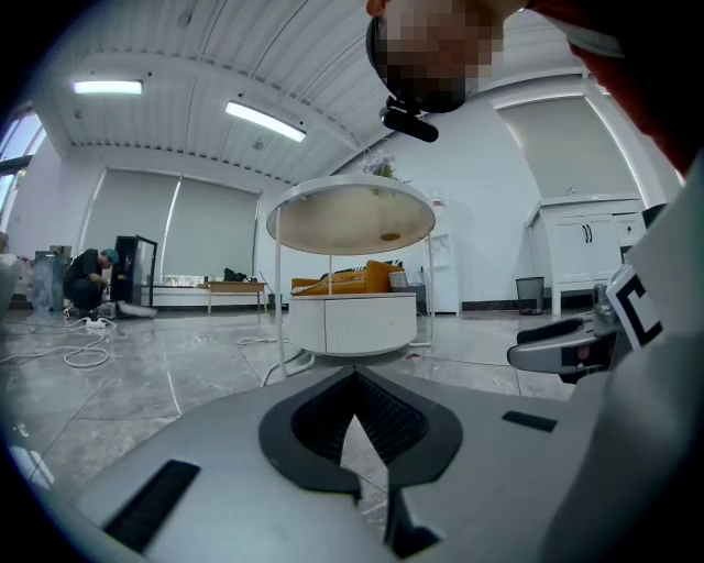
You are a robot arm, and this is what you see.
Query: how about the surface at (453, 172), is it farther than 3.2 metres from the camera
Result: no
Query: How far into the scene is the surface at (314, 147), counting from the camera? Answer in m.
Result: 2.47
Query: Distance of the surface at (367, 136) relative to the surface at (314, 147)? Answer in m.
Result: 0.98
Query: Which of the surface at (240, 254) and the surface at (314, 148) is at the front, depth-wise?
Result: surface at (314, 148)
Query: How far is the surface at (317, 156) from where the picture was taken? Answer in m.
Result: 2.70
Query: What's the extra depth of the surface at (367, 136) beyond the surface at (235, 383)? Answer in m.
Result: 1.90
